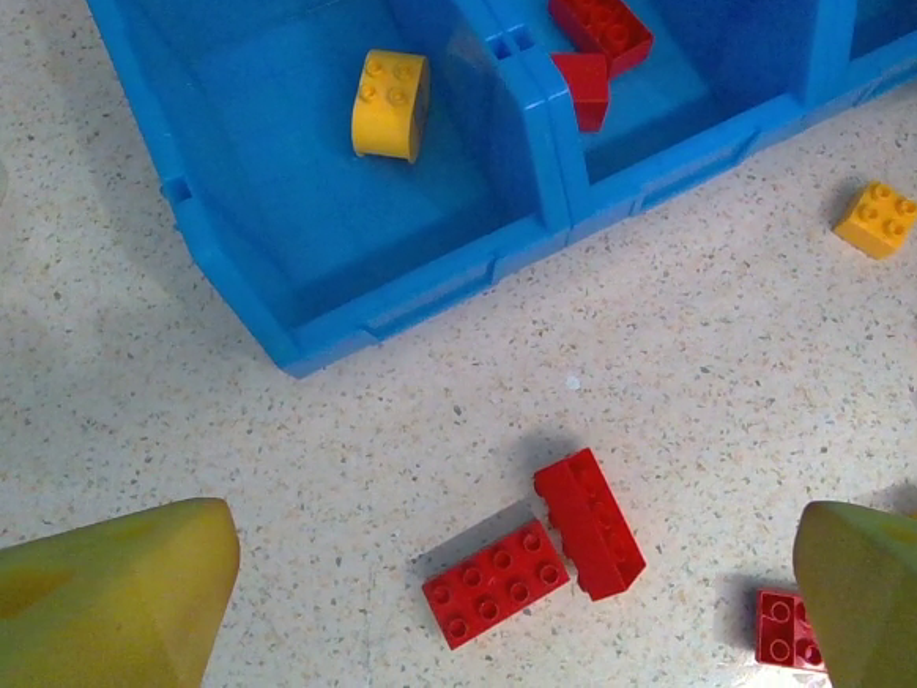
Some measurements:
- the red lego at (601,545) sideways distance from gripper: 4.1 cm right
- lateral gap to the yellow brick at (876,224): 20.2 cm right
- the red lego at (601,545) distance along gripper axis: 13.4 cm
- end effector to the yellow brick at (876,224) axial: 26.1 cm
